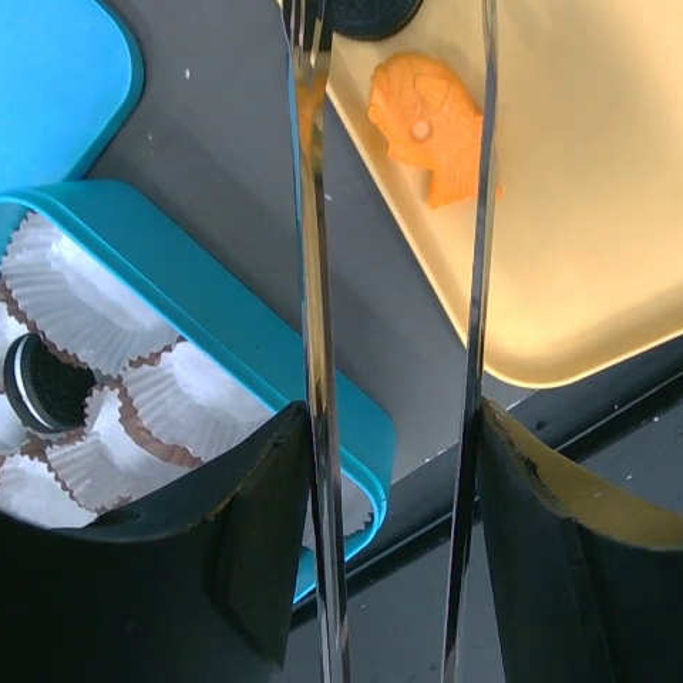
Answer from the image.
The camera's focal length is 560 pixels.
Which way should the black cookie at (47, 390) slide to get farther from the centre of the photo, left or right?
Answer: left
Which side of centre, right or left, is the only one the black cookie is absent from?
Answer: right
